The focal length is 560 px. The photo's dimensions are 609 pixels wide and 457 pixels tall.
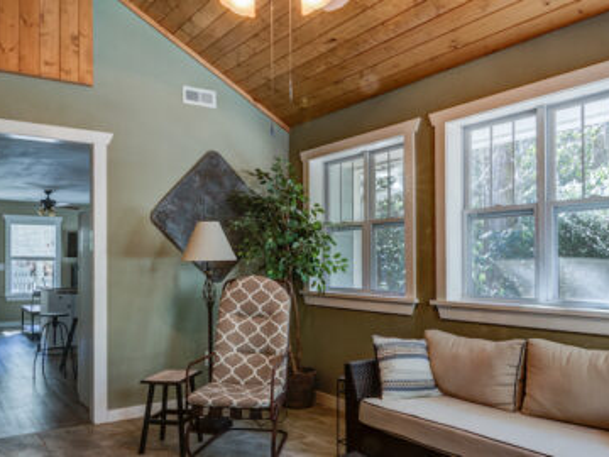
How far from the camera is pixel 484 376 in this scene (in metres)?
3.08

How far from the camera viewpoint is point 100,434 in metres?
4.06

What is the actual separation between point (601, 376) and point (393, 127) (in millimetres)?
2262

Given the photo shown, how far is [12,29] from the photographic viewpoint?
13.5 feet

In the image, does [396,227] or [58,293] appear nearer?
[396,227]

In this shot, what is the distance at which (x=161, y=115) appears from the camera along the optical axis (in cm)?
473

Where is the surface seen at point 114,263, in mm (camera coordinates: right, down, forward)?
(-1516, 276, 4479)

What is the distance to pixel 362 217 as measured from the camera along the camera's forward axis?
4769 millimetres

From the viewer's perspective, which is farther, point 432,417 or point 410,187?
point 410,187

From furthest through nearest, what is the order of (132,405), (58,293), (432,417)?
(58,293)
(132,405)
(432,417)

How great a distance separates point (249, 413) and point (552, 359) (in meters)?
1.73

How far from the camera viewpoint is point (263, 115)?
5.29m

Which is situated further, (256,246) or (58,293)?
(58,293)

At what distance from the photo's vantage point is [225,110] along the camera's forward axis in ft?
16.6

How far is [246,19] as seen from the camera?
4149mm

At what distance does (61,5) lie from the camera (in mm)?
4287

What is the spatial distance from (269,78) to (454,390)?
2.92 metres

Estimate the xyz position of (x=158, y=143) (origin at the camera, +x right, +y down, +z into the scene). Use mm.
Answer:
(-1227, -717, 4711)

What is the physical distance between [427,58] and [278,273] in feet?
6.61

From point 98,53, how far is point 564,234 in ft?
12.0

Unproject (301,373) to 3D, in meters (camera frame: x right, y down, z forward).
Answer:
(-0.02, 1.21, 4.68)

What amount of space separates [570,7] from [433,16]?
77 centimetres

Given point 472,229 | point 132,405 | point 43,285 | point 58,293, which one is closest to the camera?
point 472,229
